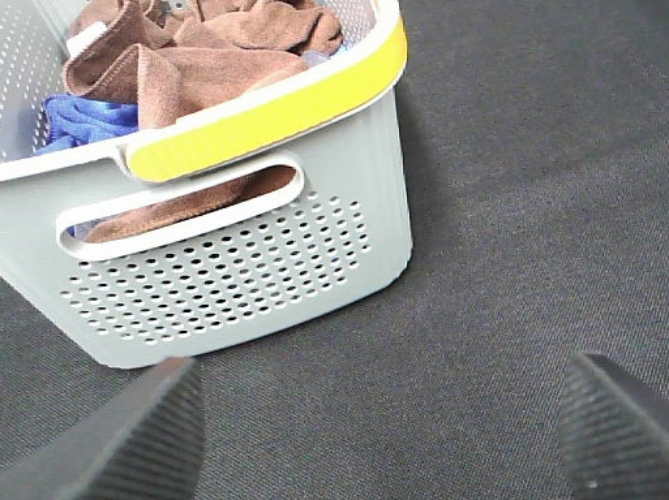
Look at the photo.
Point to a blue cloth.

(x=76, y=117)

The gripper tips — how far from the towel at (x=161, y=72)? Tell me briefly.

I'd put it at 33 centimeters.

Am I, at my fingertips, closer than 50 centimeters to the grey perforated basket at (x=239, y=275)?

yep

